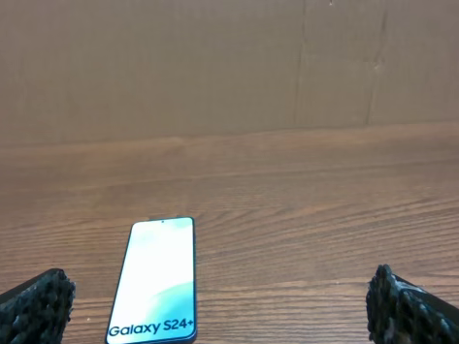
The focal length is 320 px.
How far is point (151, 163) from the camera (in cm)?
53.2
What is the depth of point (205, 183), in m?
0.469
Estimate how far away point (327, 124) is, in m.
0.628
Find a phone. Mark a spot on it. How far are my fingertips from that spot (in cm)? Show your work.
Where the fingertips would meet: pixel (220, 286), depth ≈ 9.5 cm
Phone: pixel (152, 320), depth ≈ 26.8 cm
Forward = object depth − fingertip depth = 26.8 − 9.5 = 17.3 cm
Right of the fingertips ≈ -6.0 cm
Down from the fingertips ≈ 9.0 cm
Total distance = √(forward² + right² + down²) = √(17.3² + (-6.0)² + 9.0²) = 20.4 cm
